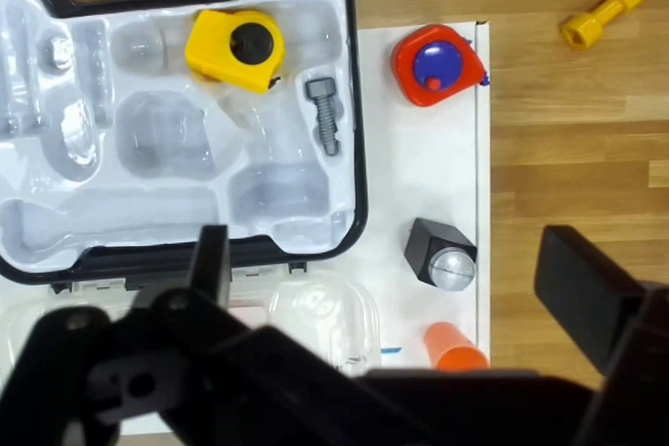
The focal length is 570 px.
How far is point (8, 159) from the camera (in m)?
0.40
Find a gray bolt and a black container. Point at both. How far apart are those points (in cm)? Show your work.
Gray bolt: at (322, 90), depth ~ 38.3 cm
Black container: at (143, 264), depth ~ 41.8 cm
Gap across the image ~ 17.8 cm
Depth gap = 41.8 - 38.3 = 3.5 cm
Distance = sqrt(gap across the image**2 + depth gap**2) = sqrt(17.8**2 + 3.5**2) = 18.1 cm
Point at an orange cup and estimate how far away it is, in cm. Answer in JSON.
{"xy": [453, 354], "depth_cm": 42.6}
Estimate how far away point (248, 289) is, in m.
0.45
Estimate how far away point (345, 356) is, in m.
0.47
